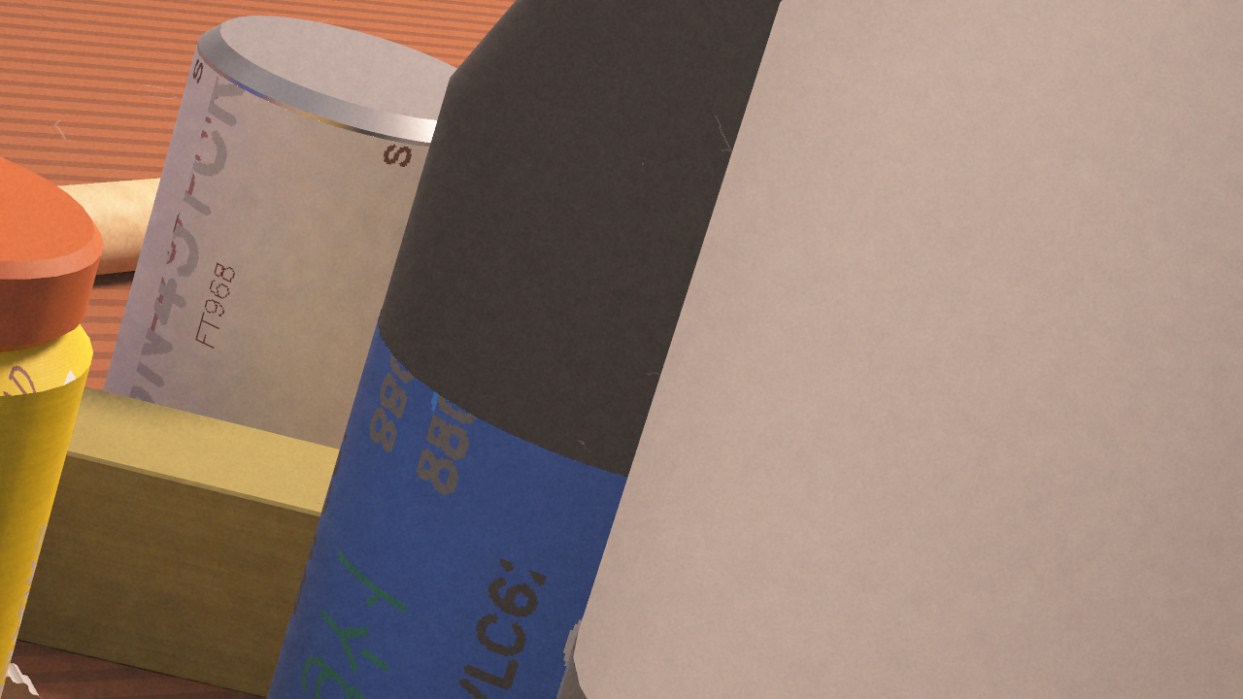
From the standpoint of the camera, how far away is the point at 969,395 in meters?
0.359

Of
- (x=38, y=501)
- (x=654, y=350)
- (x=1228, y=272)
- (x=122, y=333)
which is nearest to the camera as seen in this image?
(x=1228, y=272)

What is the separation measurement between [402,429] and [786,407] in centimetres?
13.9

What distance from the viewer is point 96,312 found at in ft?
3.106

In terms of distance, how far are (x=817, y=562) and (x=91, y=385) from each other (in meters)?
0.546

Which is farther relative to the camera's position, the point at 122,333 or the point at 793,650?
the point at 122,333

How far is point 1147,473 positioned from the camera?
1.172 feet

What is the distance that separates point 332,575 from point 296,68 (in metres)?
0.301

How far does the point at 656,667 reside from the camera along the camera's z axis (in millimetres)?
386

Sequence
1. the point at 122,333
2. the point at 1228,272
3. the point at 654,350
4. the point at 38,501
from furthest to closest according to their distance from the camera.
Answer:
the point at 122,333 > the point at 38,501 > the point at 654,350 > the point at 1228,272

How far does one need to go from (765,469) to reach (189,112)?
0.450m

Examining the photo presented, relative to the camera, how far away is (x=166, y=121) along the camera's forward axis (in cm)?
113.3

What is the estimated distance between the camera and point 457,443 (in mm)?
495

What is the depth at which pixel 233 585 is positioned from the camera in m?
0.743

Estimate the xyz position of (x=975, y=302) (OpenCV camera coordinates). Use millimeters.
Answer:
(35, -5, 357)

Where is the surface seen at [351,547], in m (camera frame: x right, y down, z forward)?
(-0.038, 0.028, 0.511)

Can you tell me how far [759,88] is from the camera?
15.25 inches

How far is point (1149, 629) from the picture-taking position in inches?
14.29

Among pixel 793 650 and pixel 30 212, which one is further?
pixel 30 212

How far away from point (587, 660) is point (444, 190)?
0.114 m

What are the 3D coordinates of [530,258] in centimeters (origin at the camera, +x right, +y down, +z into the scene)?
(-1.2, -1.2, 48.5)

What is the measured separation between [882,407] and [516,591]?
0.139 metres
